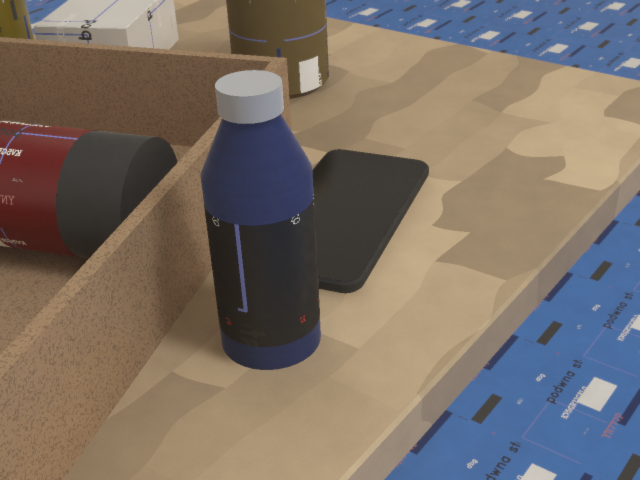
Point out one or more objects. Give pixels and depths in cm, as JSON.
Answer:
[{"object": "phone", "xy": [359, 212], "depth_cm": 57.0}]

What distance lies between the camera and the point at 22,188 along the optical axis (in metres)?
0.506

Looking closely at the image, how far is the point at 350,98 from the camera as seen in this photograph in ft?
2.434

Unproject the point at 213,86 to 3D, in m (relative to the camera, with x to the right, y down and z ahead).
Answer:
(-0.076, -0.109, 0.638)

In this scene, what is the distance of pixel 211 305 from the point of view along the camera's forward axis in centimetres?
50.7

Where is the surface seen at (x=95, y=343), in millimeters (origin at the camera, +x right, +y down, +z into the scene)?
(-103, 48, 413)

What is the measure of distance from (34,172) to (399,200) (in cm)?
22.5

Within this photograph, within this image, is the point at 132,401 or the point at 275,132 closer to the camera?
the point at 275,132

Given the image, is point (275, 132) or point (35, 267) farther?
point (35, 267)

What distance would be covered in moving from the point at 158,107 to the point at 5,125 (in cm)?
14.7

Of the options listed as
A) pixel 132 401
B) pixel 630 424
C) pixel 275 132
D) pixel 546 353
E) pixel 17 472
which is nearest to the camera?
pixel 17 472

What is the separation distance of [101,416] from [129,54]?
0.309 m

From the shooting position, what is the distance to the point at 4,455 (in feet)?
1.163

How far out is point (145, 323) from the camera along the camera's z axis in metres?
0.460

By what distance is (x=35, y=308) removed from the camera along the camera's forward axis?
506 mm

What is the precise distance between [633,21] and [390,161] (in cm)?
228.7

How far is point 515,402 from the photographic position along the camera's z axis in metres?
1.315

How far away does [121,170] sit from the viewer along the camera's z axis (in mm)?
493
